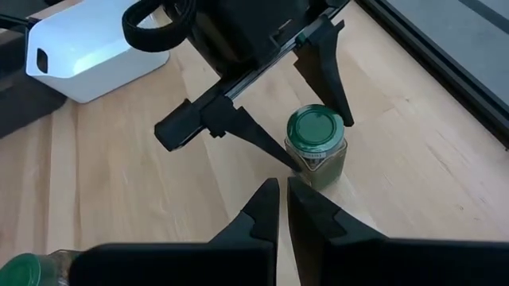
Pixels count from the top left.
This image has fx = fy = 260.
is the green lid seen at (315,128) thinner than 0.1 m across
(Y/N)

Y.

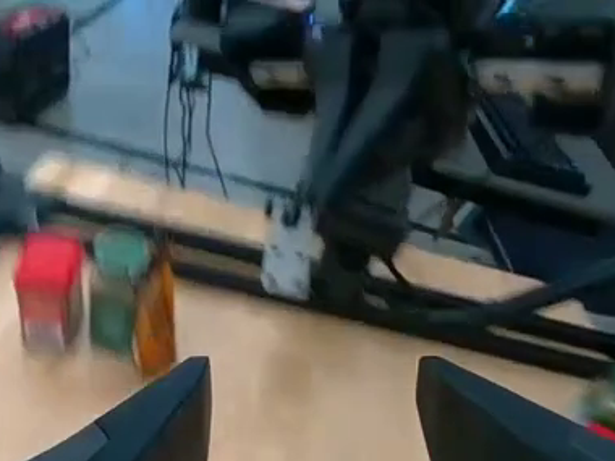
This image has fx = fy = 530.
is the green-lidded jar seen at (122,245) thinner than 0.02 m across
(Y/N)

N.

